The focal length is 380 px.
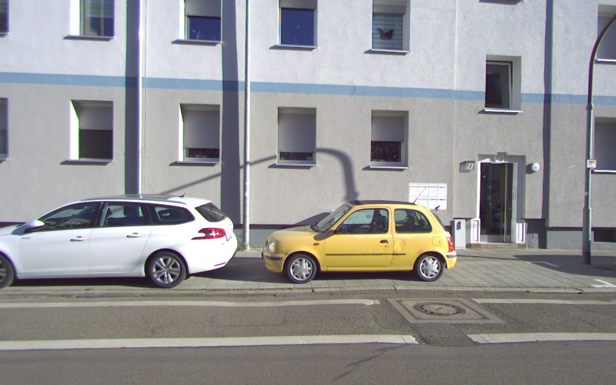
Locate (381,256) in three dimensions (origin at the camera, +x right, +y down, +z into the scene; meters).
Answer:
(1.31, 1.10, 6.72)

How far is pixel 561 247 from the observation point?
34.1ft

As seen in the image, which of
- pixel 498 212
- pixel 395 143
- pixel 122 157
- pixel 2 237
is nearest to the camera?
pixel 2 237

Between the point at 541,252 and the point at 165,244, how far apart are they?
29.9 feet

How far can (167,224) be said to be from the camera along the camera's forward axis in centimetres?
647

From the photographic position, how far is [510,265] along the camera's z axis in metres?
8.01

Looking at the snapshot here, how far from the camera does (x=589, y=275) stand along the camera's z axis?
726cm

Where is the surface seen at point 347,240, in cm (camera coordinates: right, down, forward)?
(70, 81, 670)

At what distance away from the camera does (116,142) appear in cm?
992

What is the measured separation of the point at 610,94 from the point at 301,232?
9977 millimetres

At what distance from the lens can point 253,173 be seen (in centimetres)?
1008

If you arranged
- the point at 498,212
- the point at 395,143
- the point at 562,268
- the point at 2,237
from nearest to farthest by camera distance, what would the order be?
the point at 2,237
the point at 562,268
the point at 395,143
the point at 498,212

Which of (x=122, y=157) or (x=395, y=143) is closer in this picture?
(x=122, y=157)

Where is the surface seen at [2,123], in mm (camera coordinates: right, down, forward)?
(-7901, -1726, 10185)

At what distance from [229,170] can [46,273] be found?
15.4 ft

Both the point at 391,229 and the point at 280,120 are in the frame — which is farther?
the point at 280,120

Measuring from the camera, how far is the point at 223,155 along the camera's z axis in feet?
32.9

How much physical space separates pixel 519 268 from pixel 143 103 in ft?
31.6

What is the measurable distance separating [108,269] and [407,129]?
7813 millimetres

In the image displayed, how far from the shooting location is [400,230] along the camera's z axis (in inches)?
319

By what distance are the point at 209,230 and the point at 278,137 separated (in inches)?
178

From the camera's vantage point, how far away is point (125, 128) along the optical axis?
32.5 ft
